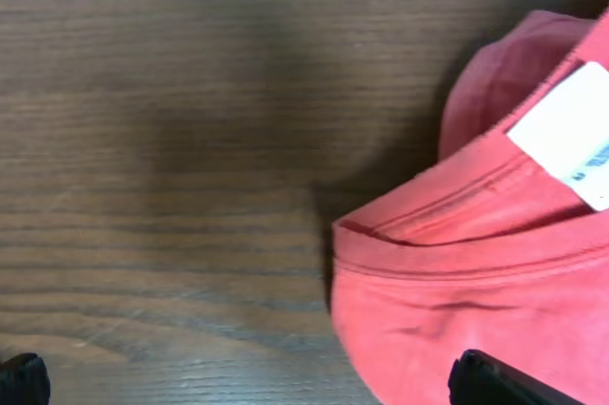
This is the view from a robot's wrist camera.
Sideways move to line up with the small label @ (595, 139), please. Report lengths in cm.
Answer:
right 12.0cm
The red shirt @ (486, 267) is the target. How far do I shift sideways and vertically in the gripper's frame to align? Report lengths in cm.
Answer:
right 10.5cm, down 2.8cm
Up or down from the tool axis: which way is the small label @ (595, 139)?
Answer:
up
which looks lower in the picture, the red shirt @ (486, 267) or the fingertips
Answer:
the fingertips
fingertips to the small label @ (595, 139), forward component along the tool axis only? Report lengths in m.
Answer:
0.074m
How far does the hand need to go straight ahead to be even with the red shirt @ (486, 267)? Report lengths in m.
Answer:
0.091m
